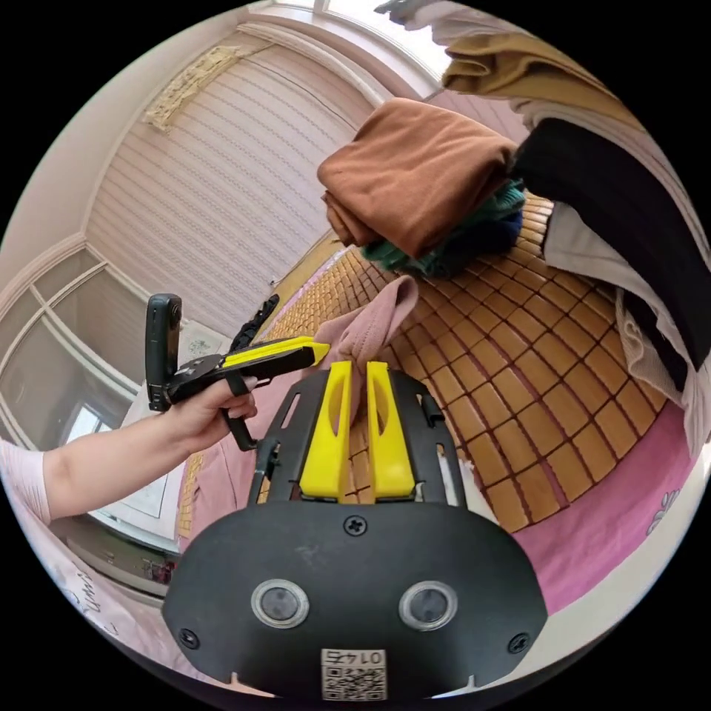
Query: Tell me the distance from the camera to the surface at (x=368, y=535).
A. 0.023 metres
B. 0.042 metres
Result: B.
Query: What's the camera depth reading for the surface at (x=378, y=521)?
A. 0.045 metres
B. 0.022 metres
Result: A.
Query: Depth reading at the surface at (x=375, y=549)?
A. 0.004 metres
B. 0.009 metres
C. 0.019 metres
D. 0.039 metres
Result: D.
